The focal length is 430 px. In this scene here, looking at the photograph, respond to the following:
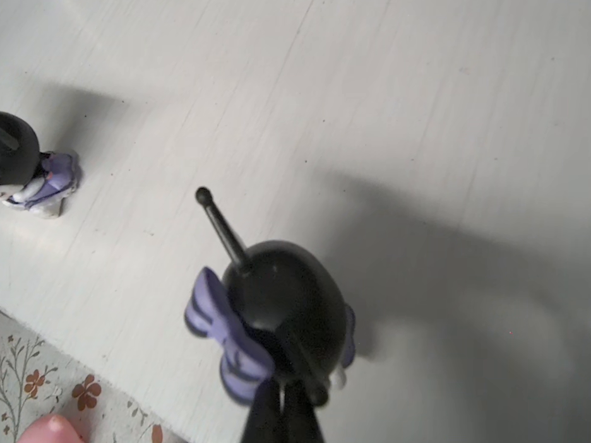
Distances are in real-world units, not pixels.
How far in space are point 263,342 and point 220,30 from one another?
0.501ft

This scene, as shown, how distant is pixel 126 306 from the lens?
6.82 inches

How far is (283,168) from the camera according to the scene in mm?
172

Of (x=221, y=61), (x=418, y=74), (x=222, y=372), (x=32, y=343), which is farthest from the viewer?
(x=32, y=343)

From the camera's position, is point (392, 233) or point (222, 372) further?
point (392, 233)

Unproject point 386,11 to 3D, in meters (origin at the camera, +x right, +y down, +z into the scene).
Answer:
(0.040, -0.087, 0.178)

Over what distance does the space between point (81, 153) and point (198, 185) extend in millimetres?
67

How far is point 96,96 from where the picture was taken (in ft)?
0.68

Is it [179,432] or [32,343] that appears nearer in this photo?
[179,432]

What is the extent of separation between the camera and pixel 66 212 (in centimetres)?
19.3

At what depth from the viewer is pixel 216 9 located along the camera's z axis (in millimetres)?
203

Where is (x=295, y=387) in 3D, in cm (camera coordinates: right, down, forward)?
(0.0, 3.2, 9.5)

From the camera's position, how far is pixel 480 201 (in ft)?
0.49

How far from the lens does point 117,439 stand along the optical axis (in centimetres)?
22.9

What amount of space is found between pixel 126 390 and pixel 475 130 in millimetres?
157

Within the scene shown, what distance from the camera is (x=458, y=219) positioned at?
0.491 ft

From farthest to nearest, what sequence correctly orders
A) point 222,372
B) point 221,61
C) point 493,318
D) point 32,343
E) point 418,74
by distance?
point 32,343, point 221,61, point 418,74, point 493,318, point 222,372

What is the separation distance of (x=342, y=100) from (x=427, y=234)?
0.06 metres

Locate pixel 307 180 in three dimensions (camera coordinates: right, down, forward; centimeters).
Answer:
(0.4, -1.6, 16.7)

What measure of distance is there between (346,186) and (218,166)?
5.6 cm

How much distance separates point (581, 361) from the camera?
5.19 inches

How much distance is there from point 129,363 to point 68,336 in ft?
0.10

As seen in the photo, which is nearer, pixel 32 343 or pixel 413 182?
pixel 413 182
